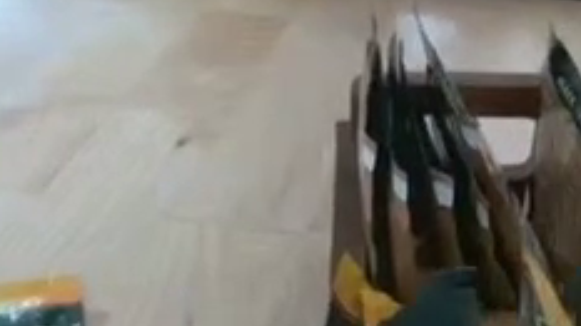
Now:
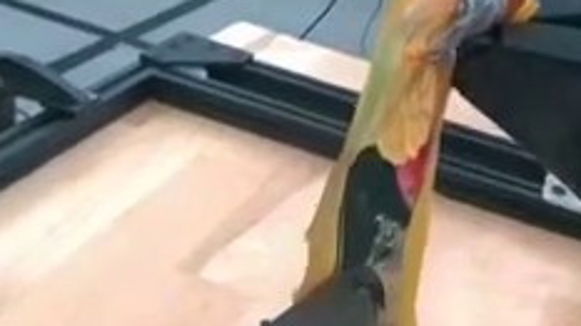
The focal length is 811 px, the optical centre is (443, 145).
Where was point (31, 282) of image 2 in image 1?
out of view
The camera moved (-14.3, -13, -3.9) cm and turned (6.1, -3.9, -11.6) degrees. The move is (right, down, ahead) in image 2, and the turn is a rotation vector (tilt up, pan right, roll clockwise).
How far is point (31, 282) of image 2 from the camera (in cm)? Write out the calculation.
In image 1: out of view, so can't triangulate
Depth ≈ 38.0 cm
